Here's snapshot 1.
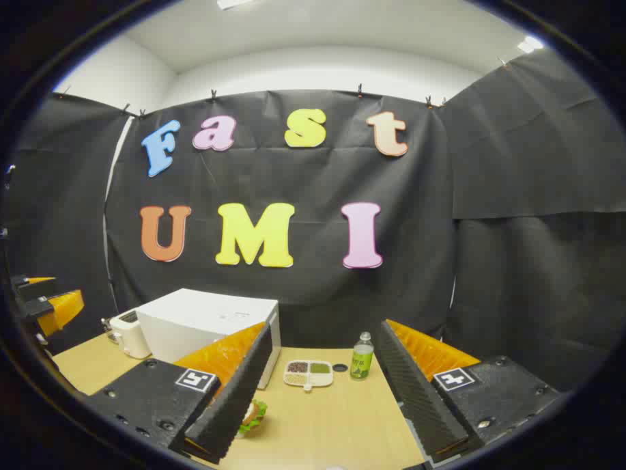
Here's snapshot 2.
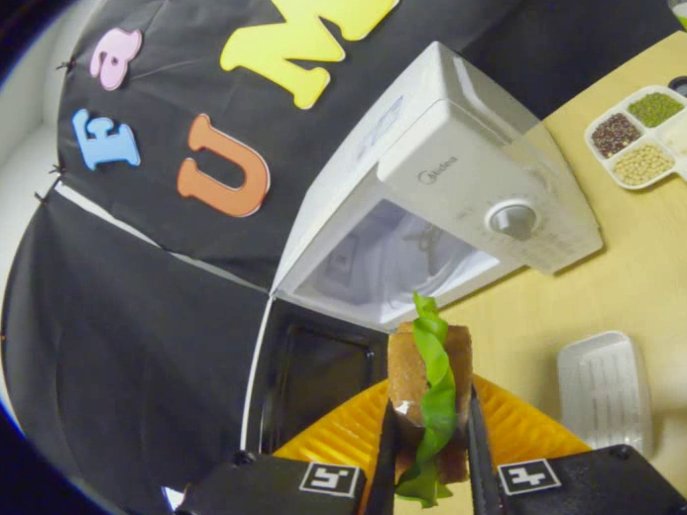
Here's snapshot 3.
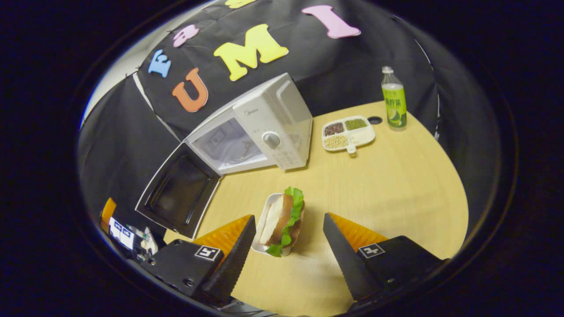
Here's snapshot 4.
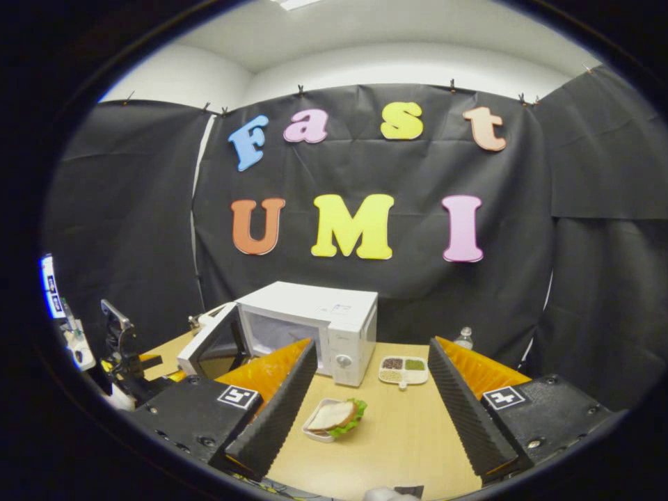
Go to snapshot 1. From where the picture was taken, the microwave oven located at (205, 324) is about 503 mm away.
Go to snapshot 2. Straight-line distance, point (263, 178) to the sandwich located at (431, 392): 835 mm.
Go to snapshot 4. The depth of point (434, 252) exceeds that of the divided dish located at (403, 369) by 237 mm.
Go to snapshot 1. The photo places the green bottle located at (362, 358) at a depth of 536 mm.
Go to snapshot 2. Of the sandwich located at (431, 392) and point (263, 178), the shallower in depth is the sandwich located at (431, 392).
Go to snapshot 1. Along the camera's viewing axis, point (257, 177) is 950 mm out.
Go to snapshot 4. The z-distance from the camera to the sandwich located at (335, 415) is 417 mm.
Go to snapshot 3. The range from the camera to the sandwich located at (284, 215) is 182 mm.
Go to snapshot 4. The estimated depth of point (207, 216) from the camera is 1161 mm.
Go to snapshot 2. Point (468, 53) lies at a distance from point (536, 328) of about 552 mm.
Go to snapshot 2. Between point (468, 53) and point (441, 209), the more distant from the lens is point (468, 53).
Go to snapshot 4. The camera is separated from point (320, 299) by 731 mm.
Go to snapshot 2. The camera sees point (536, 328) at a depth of 311 mm.
